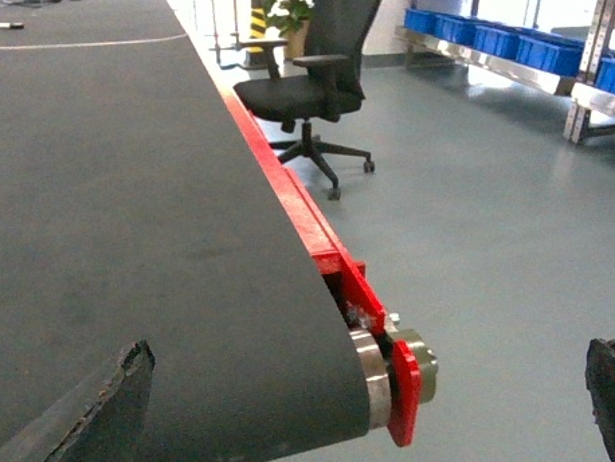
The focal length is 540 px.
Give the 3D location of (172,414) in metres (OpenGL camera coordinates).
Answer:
(-0.095, -0.130, -0.379)

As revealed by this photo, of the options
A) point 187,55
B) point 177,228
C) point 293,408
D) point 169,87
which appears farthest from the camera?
point 187,55

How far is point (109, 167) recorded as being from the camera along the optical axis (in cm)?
75.3

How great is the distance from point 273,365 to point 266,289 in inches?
3.83

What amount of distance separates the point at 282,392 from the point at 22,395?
186 millimetres

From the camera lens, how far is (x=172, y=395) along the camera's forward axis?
15.25 inches

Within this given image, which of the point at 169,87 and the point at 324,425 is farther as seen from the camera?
the point at 169,87

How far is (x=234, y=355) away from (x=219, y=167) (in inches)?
15.14

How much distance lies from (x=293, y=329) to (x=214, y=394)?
8.7 cm

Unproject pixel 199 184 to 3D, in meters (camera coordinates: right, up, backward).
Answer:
(-0.140, 0.059, -0.701)

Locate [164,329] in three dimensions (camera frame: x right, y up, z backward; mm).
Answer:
(-118, -82, -447)

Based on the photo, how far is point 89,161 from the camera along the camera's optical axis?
76.8 cm

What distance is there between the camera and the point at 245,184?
0.70 meters

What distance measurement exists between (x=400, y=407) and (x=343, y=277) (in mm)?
152

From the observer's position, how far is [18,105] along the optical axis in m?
0.99

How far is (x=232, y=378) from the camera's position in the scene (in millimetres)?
404

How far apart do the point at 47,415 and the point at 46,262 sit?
0.51 meters

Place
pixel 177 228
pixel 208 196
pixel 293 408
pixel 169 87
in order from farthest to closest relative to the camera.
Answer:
pixel 169 87 > pixel 208 196 > pixel 177 228 > pixel 293 408

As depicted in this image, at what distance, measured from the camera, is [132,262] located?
0.54 meters

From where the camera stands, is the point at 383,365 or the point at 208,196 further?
the point at 208,196

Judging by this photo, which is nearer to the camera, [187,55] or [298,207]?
[298,207]

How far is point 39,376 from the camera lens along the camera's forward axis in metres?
0.40

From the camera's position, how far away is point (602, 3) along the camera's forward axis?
270.0cm
